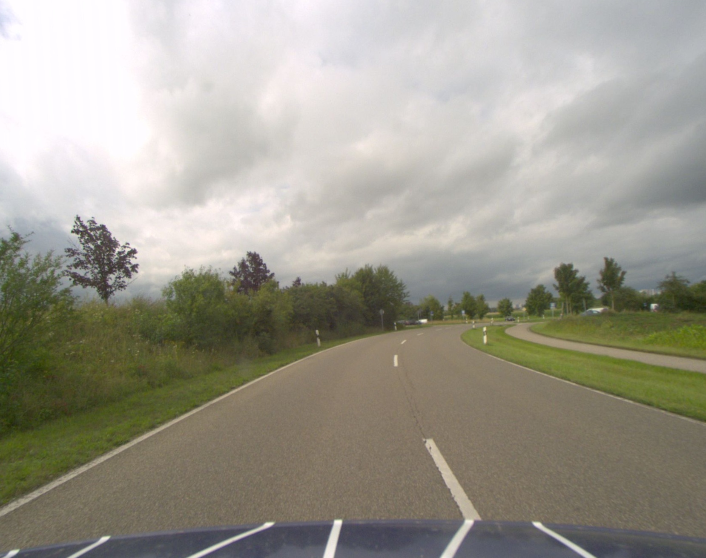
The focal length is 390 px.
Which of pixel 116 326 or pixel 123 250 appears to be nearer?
pixel 116 326

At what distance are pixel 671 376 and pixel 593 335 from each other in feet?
57.3

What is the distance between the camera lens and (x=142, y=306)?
15.4 meters

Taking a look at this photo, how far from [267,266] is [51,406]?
109 feet

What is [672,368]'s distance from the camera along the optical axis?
1215 cm

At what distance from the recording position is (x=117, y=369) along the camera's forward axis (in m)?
9.90

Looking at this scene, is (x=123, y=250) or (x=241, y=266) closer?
(x=123, y=250)

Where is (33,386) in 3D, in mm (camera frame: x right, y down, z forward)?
(-6628, 2218, 7565)

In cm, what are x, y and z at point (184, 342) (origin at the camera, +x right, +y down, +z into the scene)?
(-643, 243, 1430)

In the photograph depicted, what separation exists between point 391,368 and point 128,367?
8.06 meters

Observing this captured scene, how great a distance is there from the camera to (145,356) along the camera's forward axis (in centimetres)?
1153

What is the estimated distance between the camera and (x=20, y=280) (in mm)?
7392

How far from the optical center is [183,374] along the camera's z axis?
439 inches

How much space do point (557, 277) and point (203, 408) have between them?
166 feet

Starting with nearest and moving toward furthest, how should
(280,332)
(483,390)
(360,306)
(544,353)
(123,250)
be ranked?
1. (483,390)
2. (544,353)
3. (123,250)
4. (280,332)
5. (360,306)

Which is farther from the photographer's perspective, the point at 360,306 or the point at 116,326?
the point at 360,306

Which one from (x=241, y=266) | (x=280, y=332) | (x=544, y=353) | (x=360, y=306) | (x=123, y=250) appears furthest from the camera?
(x=360, y=306)

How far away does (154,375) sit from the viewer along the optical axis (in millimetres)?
10295

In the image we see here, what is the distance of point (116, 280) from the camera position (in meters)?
19.1

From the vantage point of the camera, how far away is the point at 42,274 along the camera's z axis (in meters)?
7.54

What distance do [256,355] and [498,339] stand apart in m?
18.6

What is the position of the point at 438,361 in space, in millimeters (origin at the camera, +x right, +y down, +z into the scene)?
(3292, 3263, 14954)

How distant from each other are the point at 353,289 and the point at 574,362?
3433 cm
